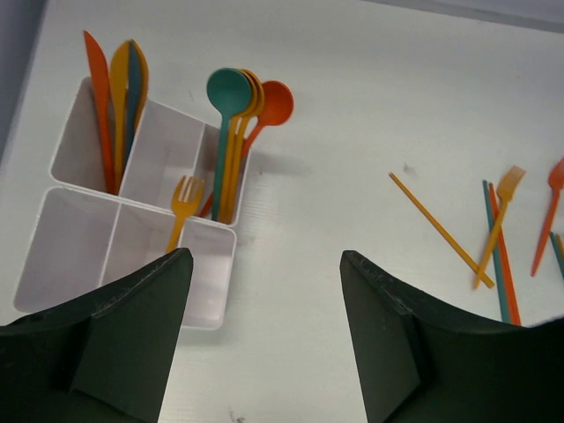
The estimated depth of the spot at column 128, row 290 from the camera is 9.6 cm.
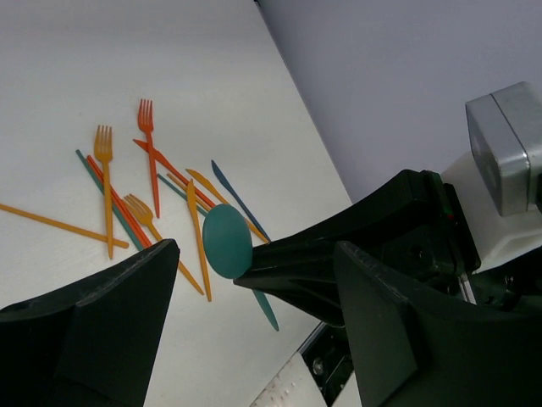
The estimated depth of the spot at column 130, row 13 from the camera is 52.4 cm.
